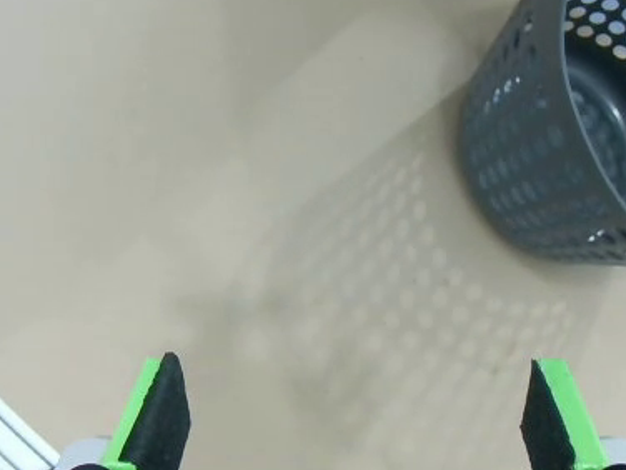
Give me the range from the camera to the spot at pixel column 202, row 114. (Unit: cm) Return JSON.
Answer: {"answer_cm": 44.7}
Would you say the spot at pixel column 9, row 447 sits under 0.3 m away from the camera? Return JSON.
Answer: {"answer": false}
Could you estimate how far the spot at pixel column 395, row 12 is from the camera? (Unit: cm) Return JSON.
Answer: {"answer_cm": 48.4}
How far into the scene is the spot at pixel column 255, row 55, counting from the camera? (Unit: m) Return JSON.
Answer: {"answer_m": 0.461}
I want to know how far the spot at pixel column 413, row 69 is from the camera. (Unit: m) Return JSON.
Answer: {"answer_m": 0.479}
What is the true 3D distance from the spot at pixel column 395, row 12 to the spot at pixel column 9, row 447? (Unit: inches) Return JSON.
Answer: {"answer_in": 18.3}
